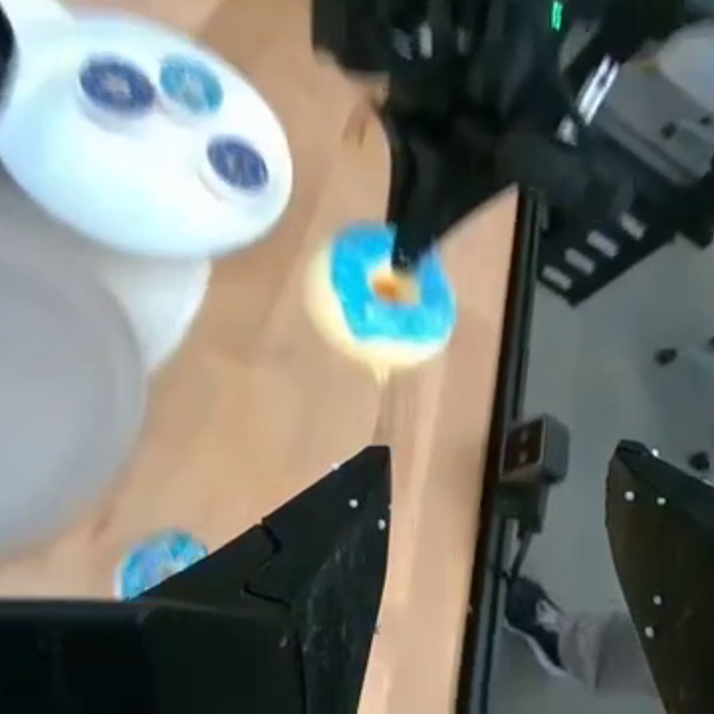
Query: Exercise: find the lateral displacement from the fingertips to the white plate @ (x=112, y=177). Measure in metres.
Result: Left by 0.214 m.
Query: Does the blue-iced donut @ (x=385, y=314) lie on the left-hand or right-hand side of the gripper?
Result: Left.
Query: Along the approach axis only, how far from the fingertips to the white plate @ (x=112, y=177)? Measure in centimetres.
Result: 34.0 cm.
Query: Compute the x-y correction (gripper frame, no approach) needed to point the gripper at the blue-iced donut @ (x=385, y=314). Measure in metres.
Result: Left by 0.028 m; down by 0.029 m.
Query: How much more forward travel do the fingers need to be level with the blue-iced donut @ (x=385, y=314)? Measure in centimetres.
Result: 20.6 cm.
